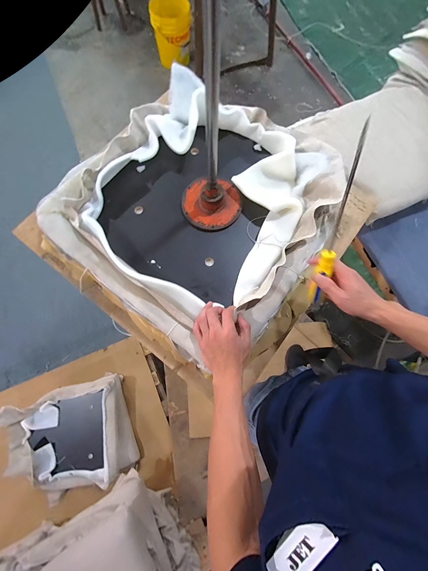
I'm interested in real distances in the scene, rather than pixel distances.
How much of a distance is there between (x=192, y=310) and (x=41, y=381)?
140.0 centimetres

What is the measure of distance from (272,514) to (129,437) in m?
1.376

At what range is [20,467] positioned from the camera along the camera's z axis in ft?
3.766

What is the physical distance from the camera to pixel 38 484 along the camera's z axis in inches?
45.80

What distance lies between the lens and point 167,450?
52.25 inches

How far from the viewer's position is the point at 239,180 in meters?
0.573

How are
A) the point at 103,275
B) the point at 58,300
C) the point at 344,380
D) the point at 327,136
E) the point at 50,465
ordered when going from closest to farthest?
the point at 344,380 → the point at 103,275 → the point at 327,136 → the point at 50,465 → the point at 58,300

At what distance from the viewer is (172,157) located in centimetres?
63.2

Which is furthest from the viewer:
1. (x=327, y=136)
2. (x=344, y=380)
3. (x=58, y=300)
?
(x=58, y=300)

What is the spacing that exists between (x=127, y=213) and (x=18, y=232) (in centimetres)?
31.4

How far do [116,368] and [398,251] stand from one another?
1.511m

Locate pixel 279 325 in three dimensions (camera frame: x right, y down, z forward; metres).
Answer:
(0.150, 0.091, 0.560)

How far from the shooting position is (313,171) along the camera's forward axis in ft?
1.822

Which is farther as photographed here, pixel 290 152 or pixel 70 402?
pixel 70 402

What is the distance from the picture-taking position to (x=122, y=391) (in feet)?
4.529

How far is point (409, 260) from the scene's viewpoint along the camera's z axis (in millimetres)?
953

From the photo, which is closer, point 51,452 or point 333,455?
point 333,455

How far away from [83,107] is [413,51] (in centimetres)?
224.5

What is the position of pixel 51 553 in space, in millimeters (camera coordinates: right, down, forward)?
(-605, 999, 905)

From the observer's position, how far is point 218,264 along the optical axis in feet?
1.850

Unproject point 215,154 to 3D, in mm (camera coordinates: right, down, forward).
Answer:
(3, -244, 451)

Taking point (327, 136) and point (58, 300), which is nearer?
point (327, 136)

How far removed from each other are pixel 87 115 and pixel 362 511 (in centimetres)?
274.6
